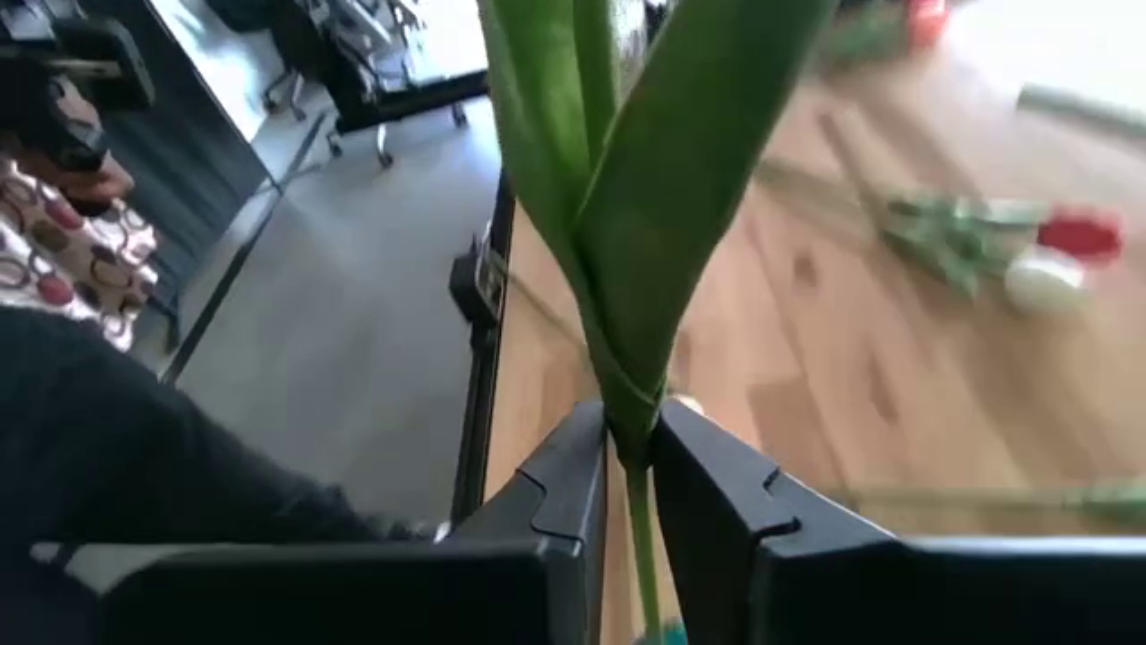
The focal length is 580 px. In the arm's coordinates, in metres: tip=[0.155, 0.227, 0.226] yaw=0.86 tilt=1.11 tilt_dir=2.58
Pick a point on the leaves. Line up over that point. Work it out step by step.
Leaves: pixel (663, 199)
Spot straight below the gripper: (640, 421)
Error right in the image ≈ 0.013 m
Error up in the image ≈ 0.005 m
Image right, in the arm's axes = (cos(yaw), sin(yaw)) = (cos(0.86), sin(0.86)) = (0.652, 0.758)
Image up, in the arm's axes = (-sin(yaw), cos(yaw)) = (-0.758, 0.652)
Move = error right * image right + error up * image up = 0.013 * (0.652, 0.758) + 0.005 * (-0.758, 0.652) = (0.005, 0.013) m
Target = tip + move = (0.155, 0.227) + (0.005, 0.013) = (0.160, 0.240) m
Length of the move = sqrt(0.005^2 + 0.013^2) = 0.014 m
Lined up to begin with (within 0.02 m)? 0.014 < 0.02, so yes
